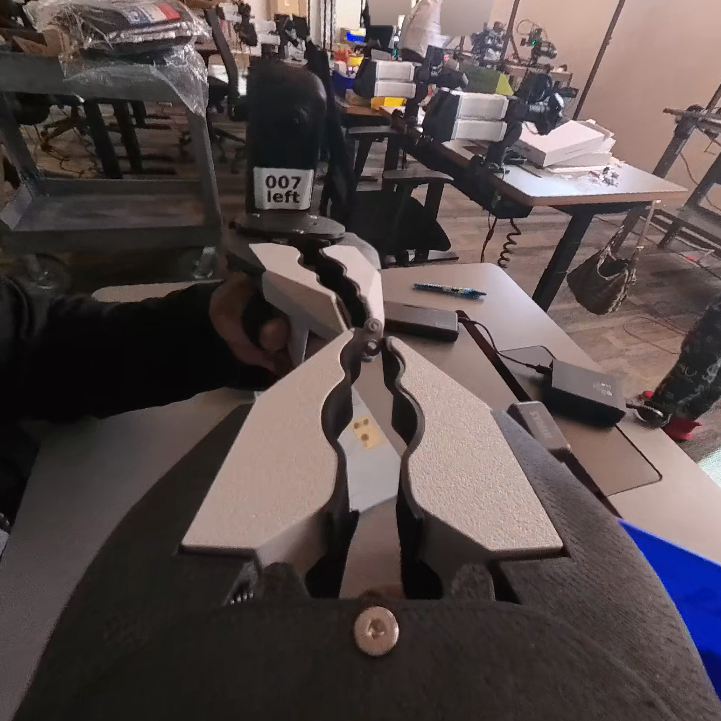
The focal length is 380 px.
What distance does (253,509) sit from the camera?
70 millimetres

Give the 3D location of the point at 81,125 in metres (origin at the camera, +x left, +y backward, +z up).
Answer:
(2.415, -3.469, 2.037)

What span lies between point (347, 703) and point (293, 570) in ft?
0.067

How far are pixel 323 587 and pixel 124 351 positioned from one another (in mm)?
288

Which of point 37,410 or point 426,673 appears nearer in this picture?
point 426,673

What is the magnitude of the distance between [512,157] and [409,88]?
1.929 ft

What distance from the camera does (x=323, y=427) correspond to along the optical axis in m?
0.091

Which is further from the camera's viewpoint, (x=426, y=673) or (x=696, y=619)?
(x=696, y=619)

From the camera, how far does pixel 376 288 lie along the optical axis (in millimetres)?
196

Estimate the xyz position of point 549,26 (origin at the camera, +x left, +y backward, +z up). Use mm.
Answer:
(-2080, -4159, 3644)

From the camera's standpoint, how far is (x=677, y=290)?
8.518 feet

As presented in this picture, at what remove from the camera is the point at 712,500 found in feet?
1.406

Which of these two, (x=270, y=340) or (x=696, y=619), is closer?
(x=270, y=340)

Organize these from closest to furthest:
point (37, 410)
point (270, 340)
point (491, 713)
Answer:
point (491, 713)
point (270, 340)
point (37, 410)

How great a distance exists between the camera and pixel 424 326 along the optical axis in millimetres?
598

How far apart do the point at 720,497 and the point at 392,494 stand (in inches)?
15.98

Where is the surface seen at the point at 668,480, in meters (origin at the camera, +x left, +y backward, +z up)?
(-0.386, -0.446, -0.150)

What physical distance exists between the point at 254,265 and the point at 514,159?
1497 mm

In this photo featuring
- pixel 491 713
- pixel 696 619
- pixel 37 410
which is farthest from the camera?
pixel 37 410

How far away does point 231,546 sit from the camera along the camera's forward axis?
0.064m

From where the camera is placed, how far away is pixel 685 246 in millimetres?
3215

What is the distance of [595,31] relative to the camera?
3.732 meters

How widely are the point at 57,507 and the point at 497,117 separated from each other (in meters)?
1.410
